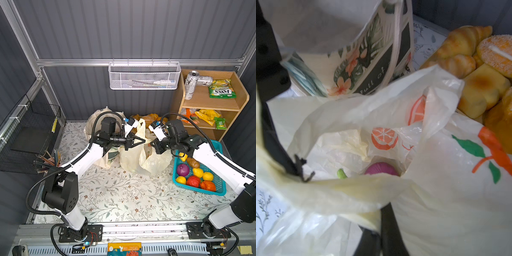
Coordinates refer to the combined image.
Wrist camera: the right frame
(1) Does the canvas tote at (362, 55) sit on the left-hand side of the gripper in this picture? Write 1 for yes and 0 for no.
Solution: 1
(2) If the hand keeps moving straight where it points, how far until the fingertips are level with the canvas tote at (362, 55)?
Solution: Around 6.8 inches forward.
